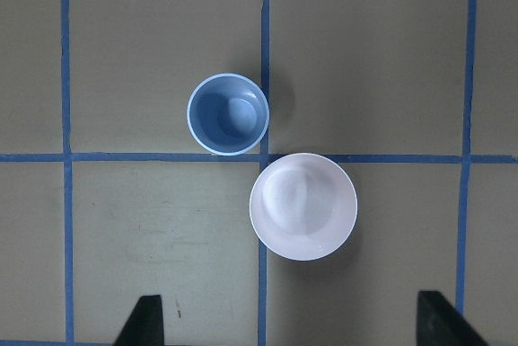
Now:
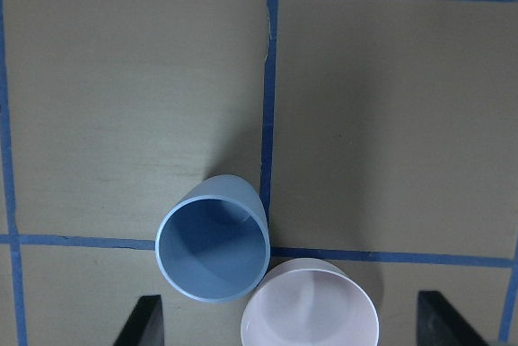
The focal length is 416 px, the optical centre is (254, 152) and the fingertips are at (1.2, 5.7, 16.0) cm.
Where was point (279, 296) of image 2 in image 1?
[279, 191]
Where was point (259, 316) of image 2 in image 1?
[263, 209]
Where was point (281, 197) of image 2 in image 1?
[277, 113]
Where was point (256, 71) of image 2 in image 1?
[255, 16]
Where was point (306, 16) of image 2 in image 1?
out of view
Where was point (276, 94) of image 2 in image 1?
[270, 33]
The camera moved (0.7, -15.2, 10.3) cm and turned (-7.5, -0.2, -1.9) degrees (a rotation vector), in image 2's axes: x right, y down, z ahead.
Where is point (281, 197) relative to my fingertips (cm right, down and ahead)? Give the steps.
Same point in image 1: (277, 113)
Lens distortion: small
Corrected for the turn = (277, 113) rotated by (7.5, 0.2, 1.9) degrees = (281, 58)
Parallax in y = 58 - 197 = -139 px
Pixels from centre = 58 - 152 = -94 px
Depth = (focal length * move down - pixels from centre * move ahead) / parallax = (416 * (-15.2) - (-94) * 10.3) / (-139) = (-6323.2 - (-968.2)) / (-139) = -5355 / (-139) = 38.5 cm
Right of the camera = (x - centre x) * depth / focal length = (281 - 254) * 38.5 / 416 = 2.5 cm
Down from the camera = (y - centre y) * depth / focal length = (197 - 152) * 38.5 / 416 = 4.2 cm
From the fingertips = (right, down, depth) - fingertips = (2.5, 4.2, 38.5) - (1.2, 5.7, 16.0) = (1.3, -1.5, 22.5) cm
Between the fingers? no
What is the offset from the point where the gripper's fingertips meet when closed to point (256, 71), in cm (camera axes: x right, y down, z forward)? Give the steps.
Same point in image 1: (255, 16)
Lens distortion: small
Corrected for the turn = (255, 16) rotated by (7.5, 0.2, 1.9) degrees = (262, -47)
Parallax in y = -47 - 71 = -118 px
Pixels from centre = -47 - 152 = -199 px
Depth = (focal length * move down - pixels from centre * move ahead) / parallax = (416 * (-15.2) - (-199) * 10.3) / (-118) = (-6323.2 - (-2049.7)) / (-118) = -4273.5 / (-118) = 36.2 cm
Right of the camera = (x - centre x) * depth / focal length = (256 - 254) * 36.2 / 416 = 0.2 cm
Down from the camera = (y - centre y) * depth / focal length = (71 - 152) * 36.2 / 416 = -7.0 cm
From the fingertips = (right, down, depth) - fingertips = (0.2, -7.0, 36.2) - (1.2, 5.7, 16.0) = (-1.0, -12.7, 20.2) cm
Between the fingers? no
